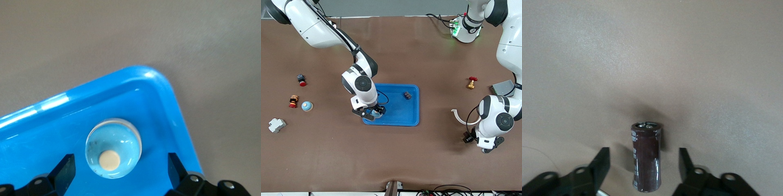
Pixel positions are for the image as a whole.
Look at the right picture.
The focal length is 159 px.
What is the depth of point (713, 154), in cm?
17.3
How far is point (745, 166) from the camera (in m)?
0.174
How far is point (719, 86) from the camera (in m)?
0.164
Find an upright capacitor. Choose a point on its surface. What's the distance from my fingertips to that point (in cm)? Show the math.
Where the fingertips would meet: at (643, 159), depth ~ 16.4 cm
Upright capacitor: at (646, 161), depth ~ 14.4 cm
Forward = object depth - fingertip depth = 14.4 - 16.4 = -2.0 cm
Right of the fingertips ~ 0.4 cm
Down from the fingertips ~ -0.6 cm
Total distance = sqrt(forward**2 + right**2 + down**2) = sqrt((-2.0)**2 + 0.4**2 + (-0.6)**2) = 2.1 cm
